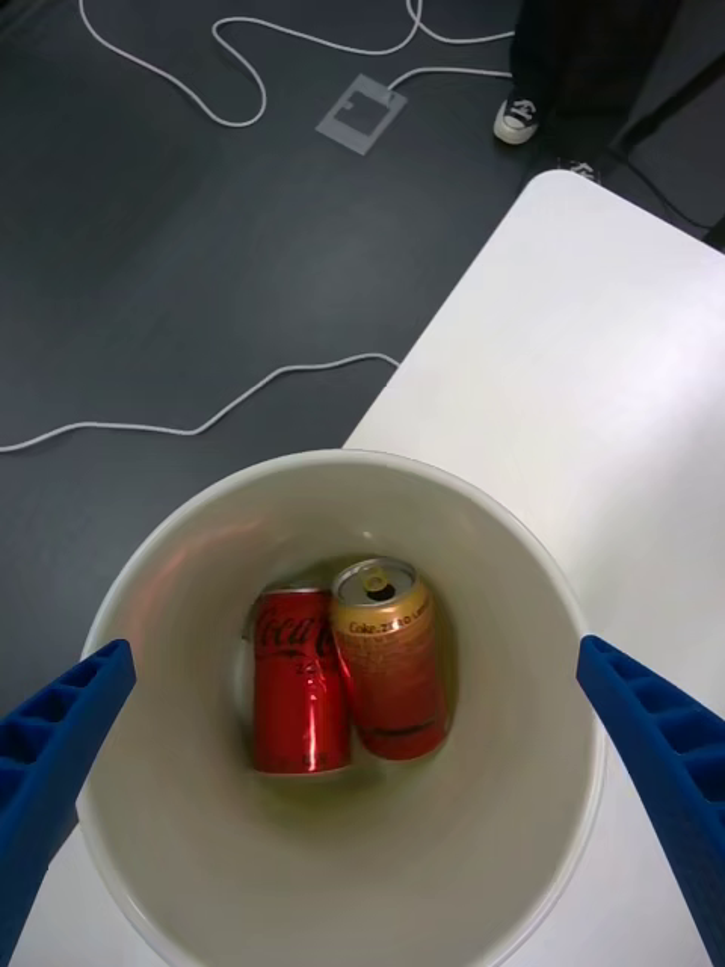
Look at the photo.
To grasp the red can, what opening width is needed (centimetres)?
5.8
how long the red can is (centimetres)?
11.8
Need depth of the red can from the camera. [centimetres]
38.2
